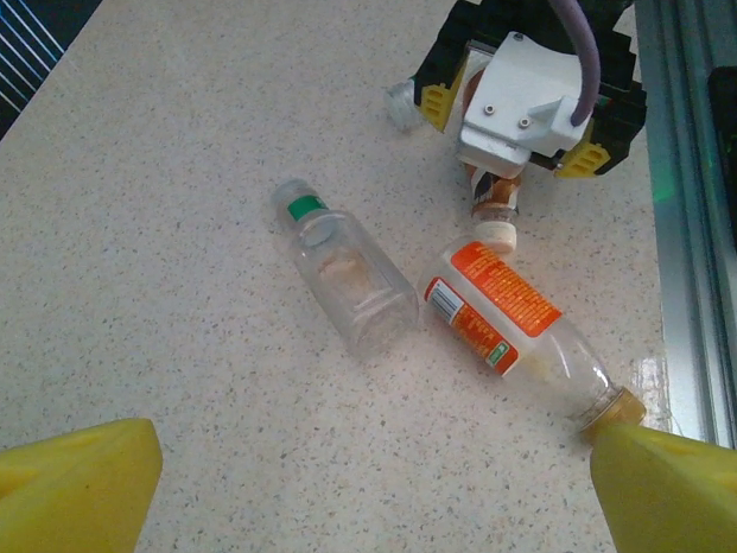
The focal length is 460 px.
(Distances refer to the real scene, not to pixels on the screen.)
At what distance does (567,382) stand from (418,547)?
0.140m

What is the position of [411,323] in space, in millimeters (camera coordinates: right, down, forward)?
(32, 35, 343)

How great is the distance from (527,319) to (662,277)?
14.0cm

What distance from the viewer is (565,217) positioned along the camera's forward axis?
38.3 cm

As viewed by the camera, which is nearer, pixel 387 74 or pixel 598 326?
pixel 598 326

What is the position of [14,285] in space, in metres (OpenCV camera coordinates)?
(-0.339, 0.009, 0.437)

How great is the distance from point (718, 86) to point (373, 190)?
0.325 metres

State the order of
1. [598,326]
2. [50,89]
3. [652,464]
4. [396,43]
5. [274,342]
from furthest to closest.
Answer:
[50,89] > [396,43] > [274,342] > [598,326] > [652,464]

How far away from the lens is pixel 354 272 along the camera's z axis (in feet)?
1.070

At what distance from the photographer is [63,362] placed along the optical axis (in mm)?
388

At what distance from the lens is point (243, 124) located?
1.623 feet

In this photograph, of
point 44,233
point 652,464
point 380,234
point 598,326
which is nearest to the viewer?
point 652,464

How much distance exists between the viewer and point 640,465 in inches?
3.05

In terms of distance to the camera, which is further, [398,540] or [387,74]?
[387,74]

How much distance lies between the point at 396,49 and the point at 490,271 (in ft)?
1.092

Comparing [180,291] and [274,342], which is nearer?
[274,342]

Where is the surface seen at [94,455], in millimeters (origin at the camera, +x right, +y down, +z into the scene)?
(-45, 29, 74)

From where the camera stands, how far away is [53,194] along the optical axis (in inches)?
19.25

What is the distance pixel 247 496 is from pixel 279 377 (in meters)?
0.085

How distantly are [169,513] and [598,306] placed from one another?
34.3 centimetres

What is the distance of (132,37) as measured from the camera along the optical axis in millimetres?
607

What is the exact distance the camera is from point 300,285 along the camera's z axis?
390 mm

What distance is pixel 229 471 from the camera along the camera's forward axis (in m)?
0.326
